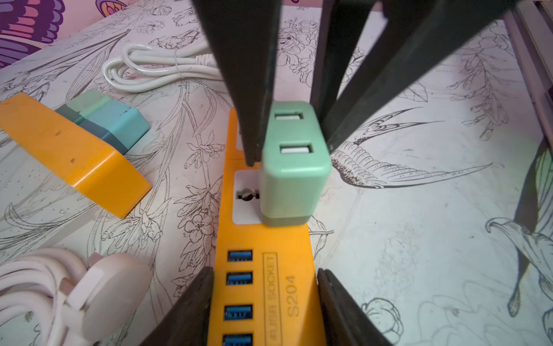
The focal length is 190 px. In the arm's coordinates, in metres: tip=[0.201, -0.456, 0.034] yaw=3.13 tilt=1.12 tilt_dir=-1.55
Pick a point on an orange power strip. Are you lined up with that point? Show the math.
Orange power strip: at (265, 303)
Where the gripper would land if lowered straight down: (267, 279)
Gap right in the image ≈ 0.000 m
Gap up in the image ≈ -0.010 m
Image right, in the arm's axes = (cos(yaw), sin(yaw)) = (cos(3.13), sin(3.13)) = (-1.000, 0.012)
Image up, in the arm's axes = (-sin(yaw), cos(yaw)) = (-0.012, -1.000)
Move = gap right · image right + gap up · image up = 0.000 · (-1.000, 0.012) + (-0.010) · (-0.012, -1.000) = (0.000, 0.010) m
Goal = tip + move = (0.201, -0.456) + (0.000, 0.010) = (0.201, -0.446) m
Length of the move = √(0.000² + 0.010²) = 0.010 m
Lined up (within 0.02 m)? 0.010 < 0.02, so yes
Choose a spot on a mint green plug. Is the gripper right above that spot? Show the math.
Mint green plug: at (296, 163)
Where the gripper would land if lowered straight down: (267, 279)
Gap right in the image ≈ 0.015 m
Gap up in the image ≈ 0.027 m
Image right, in the arm's axes = (cos(yaw), sin(yaw)) = (cos(3.13), sin(3.13)) = (-1.000, 0.012)
Image up, in the arm's axes = (-sin(yaw), cos(yaw)) = (-0.012, -1.000)
Move = gap right · image right + gap up · image up = 0.015 · (-1.000, 0.012) + 0.027 · (-0.012, -1.000) = (-0.015, -0.027) m
Goal = tip + move = (0.201, -0.456) + (-0.015, -0.027) = (0.186, -0.483) m
Length of the move = √((-0.015)² + (-0.027)²) = 0.031 m
Lined up (within 0.02 m)? 0.031 ≥ 0.02, so no
